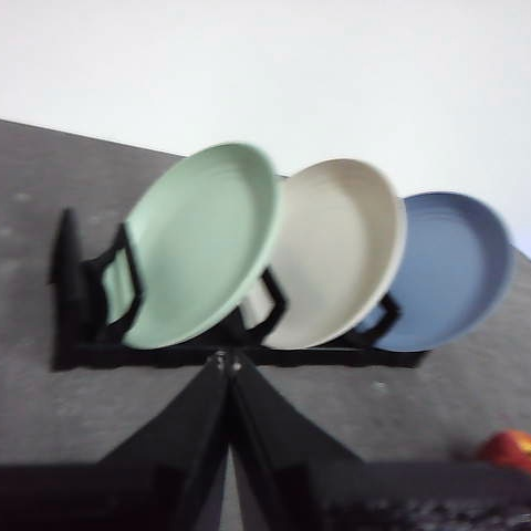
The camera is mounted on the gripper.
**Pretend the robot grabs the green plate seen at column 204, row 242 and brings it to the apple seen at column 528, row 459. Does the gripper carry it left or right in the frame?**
Right.

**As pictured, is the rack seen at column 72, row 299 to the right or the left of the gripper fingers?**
Left.

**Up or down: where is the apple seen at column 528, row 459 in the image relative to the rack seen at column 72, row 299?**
Down.

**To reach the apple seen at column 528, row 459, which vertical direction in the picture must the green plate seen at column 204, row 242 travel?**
Down.

